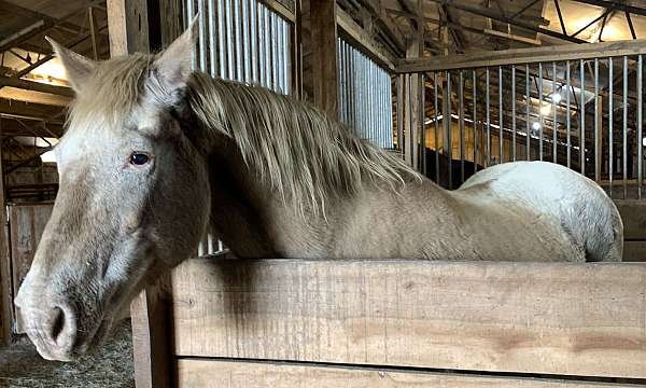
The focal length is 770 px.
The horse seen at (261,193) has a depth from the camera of 2292 mm.
